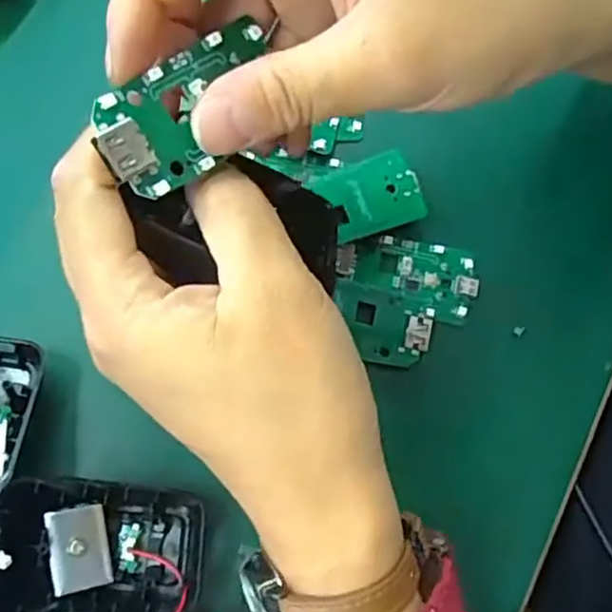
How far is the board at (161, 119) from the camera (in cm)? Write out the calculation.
Edge pixels: (96, 149), (269, 50)
Physical span ~ 5.4 cm
Span in the image = sqrt((269 - 96)**2 + (149 - 50)**2) = 199 px
Focal length ~ 680 px
Depth = focal length * physical span / span in the image = 680 * 5.4 / 199 = 18.5 cm
